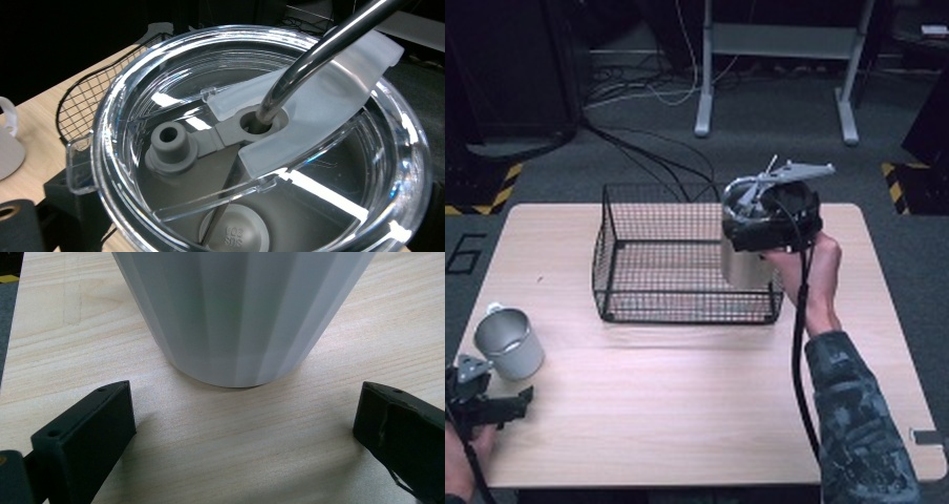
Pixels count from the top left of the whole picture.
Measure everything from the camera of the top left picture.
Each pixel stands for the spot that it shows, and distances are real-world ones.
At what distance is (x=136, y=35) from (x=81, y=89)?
3.523 feet

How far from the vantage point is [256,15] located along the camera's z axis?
1563 millimetres

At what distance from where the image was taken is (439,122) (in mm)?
1380

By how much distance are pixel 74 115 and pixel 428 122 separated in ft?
5.920

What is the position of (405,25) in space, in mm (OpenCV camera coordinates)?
(1199, -654, 1480)

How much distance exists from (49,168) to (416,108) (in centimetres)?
187.6

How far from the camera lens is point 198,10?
160.6 cm

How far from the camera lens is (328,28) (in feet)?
6.721

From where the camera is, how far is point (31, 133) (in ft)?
1.379

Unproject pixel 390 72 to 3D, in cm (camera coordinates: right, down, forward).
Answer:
(125.8, -39.3, 168.7)

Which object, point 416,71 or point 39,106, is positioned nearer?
point 39,106

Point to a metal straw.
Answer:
[315,58]

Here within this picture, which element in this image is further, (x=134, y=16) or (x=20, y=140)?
(x=134, y=16)

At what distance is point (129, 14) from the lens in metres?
1.321

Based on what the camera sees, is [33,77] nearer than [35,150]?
No

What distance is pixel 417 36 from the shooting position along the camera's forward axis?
4.795 ft

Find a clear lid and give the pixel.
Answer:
(262, 152)

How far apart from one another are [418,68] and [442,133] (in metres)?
0.661

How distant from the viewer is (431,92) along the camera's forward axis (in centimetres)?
156.2
